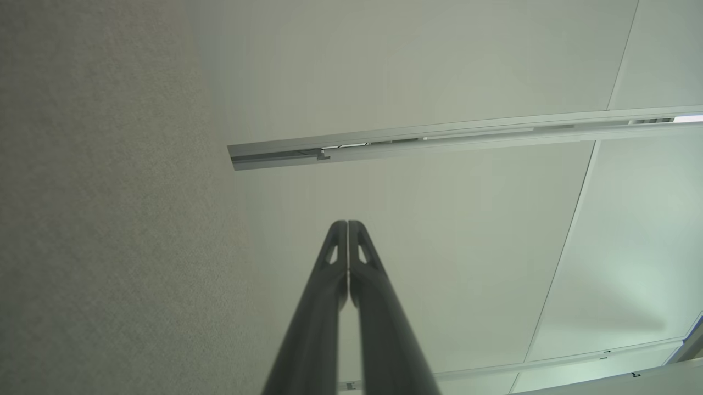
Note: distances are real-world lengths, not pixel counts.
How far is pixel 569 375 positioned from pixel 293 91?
1576 mm

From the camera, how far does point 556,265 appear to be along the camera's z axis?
0.858m

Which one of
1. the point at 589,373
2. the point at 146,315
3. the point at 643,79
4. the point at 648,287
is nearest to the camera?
the point at 146,315

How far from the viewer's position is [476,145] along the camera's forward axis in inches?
26.96

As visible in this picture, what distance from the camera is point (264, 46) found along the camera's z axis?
57.9cm

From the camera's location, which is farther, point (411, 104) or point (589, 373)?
point (589, 373)

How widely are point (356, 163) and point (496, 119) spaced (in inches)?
14.67

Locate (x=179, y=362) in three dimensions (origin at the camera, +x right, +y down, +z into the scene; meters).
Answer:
(-0.139, 0.125, 0.211)

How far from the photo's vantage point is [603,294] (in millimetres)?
923

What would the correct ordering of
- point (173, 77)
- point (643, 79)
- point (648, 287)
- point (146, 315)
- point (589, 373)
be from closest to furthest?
point (146, 315), point (173, 77), point (643, 79), point (648, 287), point (589, 373)

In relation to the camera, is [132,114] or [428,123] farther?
[428,123]

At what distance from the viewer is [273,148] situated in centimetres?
68.3

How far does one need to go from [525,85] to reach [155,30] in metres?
0.738

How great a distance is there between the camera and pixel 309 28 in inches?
22.43

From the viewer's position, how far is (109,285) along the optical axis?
0.156 m

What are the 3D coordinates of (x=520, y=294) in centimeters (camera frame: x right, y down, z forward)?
(58.2, 29.8, 90.8)

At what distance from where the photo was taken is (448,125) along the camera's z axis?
2.212ft

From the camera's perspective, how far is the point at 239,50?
0.579 m

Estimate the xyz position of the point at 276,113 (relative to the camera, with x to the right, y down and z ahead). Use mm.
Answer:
(-179, -230, 641)

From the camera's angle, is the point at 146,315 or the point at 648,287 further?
the point at 648,287

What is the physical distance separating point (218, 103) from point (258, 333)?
519mm

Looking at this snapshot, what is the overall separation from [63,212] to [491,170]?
0.800 m

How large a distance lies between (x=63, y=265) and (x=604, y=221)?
1.131 meters
